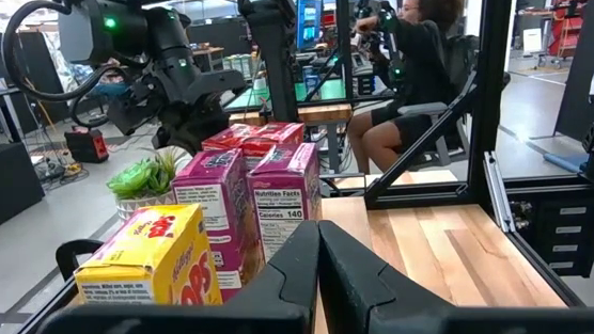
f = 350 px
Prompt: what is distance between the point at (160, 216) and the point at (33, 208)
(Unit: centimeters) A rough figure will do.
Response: 390

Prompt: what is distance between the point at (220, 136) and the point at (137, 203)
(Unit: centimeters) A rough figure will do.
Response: 31

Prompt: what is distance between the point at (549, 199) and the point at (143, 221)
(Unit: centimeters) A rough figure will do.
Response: 77

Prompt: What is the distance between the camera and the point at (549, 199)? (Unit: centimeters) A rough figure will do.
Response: 69

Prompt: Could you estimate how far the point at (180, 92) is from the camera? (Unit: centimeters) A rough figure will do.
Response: 37

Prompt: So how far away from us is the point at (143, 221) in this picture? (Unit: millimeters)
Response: 198

